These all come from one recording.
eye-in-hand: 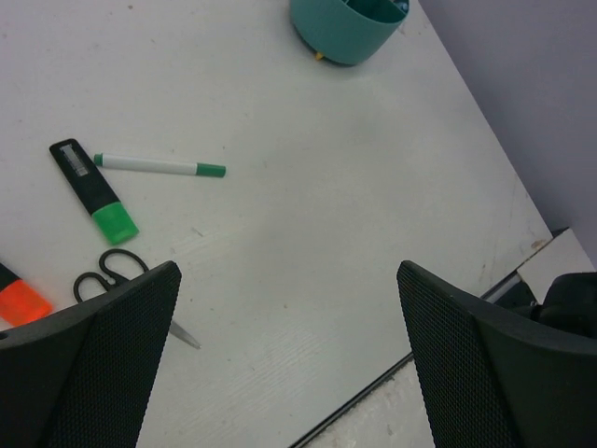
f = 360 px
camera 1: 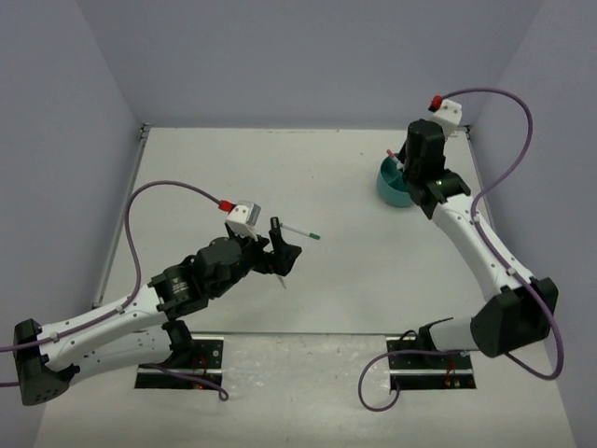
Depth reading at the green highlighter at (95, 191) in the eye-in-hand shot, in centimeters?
31.3 cm
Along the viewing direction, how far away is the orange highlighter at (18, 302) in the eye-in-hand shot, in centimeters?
26.6 cm
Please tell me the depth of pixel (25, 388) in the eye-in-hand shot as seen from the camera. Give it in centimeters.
6.8 cm
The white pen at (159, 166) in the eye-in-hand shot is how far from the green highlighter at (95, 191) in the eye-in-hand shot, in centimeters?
6.4 cm
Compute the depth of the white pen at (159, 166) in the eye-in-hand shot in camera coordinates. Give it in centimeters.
35.6 cm
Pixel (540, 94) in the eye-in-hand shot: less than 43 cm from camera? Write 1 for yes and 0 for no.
0
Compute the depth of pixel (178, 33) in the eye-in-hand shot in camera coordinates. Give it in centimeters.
42.1 cm
